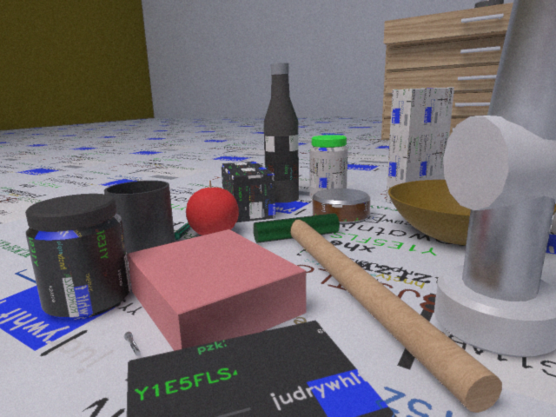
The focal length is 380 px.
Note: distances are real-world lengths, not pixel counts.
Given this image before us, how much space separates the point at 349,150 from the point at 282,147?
0.679 m

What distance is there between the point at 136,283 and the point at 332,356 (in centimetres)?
19.0

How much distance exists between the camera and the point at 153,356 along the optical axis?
0.244 meters

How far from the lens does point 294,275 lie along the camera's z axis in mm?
306

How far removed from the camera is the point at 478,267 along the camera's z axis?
28.2 cm

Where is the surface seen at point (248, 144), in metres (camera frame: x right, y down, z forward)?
(-0.120, -0.259, 1.528)

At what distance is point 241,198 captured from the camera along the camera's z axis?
0.556 meters

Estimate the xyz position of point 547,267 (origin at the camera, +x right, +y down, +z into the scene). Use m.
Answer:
(0.275, 0.060, 0.406)

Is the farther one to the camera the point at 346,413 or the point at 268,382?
the point at 268,382

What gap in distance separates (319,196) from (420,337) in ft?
1.065

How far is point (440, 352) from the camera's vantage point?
0.240 m

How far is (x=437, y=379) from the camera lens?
0.800 feet

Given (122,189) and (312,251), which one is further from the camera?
(122,189)

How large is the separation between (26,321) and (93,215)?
11.4cm

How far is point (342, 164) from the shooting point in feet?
2.080

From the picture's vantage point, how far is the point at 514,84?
23.9cm

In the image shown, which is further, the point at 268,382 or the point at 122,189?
the point at 122,189
